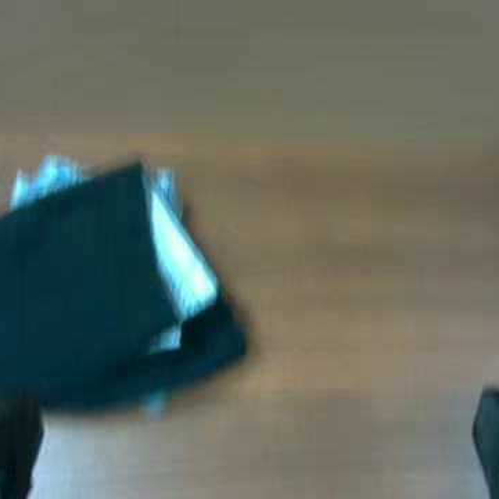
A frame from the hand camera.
(1) Check whether the black cloth at pixel (46, 286) sits less than 87 cm away from the jaw tips.
Solution: yes
